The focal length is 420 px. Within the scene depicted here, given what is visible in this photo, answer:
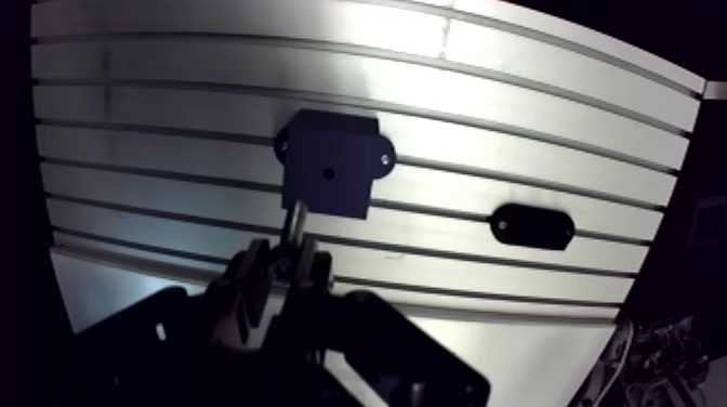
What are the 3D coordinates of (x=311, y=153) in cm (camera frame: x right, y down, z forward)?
(-3.9, -5.0, 33.2)

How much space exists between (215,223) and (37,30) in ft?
1.078

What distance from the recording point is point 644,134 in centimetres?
38.2

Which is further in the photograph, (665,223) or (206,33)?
(665,223)

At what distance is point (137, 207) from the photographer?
44.0 cm

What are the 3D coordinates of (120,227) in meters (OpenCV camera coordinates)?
(-0.292, 0.016, 0.448)

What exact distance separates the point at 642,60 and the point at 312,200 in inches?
14.86

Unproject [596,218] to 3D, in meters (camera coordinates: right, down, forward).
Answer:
(0.278, 0.004, 0.429)

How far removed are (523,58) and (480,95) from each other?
0.057m

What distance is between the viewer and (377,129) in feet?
1.129

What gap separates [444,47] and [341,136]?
0.441 feet

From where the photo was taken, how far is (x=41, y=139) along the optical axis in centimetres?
39.7

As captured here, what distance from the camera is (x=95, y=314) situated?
1.627 ft

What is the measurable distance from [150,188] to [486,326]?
42.9 centimetres

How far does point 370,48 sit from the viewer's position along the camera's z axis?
1.195 ft

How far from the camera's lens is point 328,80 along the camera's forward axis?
37.3 cm

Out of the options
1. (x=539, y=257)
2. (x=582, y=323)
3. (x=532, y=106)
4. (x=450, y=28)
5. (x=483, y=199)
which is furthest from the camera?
(x=582, y=323)

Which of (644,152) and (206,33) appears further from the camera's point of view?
(644,152)

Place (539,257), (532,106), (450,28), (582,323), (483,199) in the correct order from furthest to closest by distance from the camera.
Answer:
(582,323)
(539,257)
(483,199)
(532,106)
(450,28)

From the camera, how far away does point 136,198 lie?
1.411 feet

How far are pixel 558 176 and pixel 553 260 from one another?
0.107 meters

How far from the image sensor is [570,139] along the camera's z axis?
397 mm

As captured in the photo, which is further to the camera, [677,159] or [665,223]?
[665,223]
